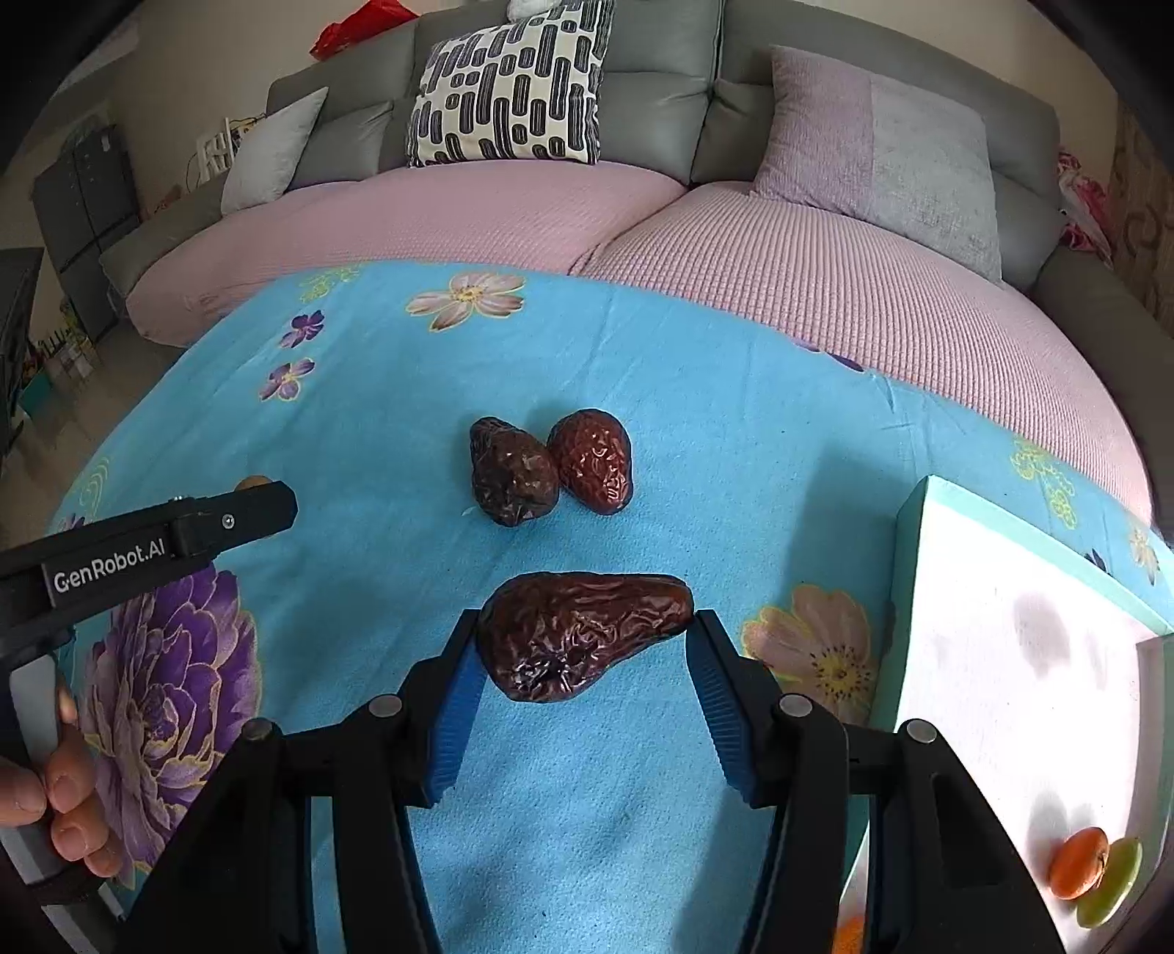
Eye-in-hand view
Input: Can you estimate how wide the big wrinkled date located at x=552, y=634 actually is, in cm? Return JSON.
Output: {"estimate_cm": 2.9}
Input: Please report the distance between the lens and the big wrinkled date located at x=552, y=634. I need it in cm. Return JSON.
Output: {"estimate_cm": 9.8}
